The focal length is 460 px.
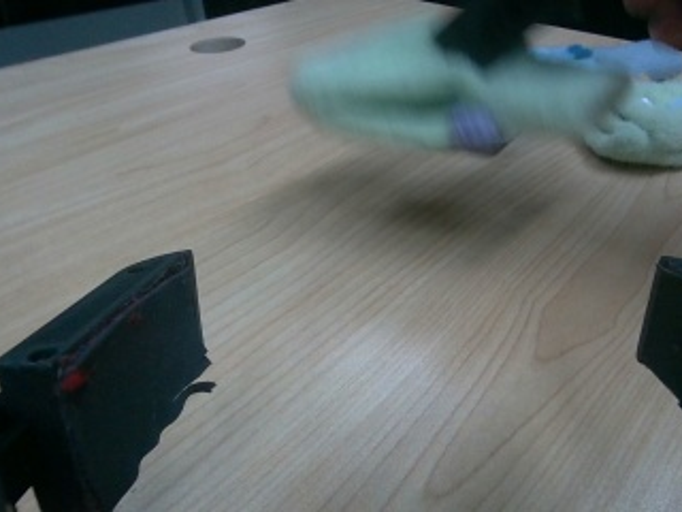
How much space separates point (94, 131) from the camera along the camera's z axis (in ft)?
0.996

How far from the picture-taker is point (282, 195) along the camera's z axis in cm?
23.3

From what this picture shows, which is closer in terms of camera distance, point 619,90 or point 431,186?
point 619,90

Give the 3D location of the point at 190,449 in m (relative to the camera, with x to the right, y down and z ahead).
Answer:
(-0.042, 0.055, 0.135)

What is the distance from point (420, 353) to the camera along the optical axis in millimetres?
154

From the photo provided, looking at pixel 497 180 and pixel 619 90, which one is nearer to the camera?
pixel 619 90

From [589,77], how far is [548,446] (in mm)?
116

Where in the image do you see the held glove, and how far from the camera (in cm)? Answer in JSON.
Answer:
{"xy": [437, 88], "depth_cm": 15.3}

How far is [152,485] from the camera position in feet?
0.419

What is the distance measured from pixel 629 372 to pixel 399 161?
155mm

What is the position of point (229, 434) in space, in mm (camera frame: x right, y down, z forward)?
(-32, 52, 137)

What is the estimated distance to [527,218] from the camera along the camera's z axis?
8.15 inches

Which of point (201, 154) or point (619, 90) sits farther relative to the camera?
point (201, 154)

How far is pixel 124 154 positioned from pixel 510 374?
24.3cm

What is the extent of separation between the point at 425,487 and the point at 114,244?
0.165m

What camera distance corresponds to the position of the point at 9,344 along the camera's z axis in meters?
0.170

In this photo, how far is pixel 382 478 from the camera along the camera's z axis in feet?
0.405

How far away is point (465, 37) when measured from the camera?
0.151m
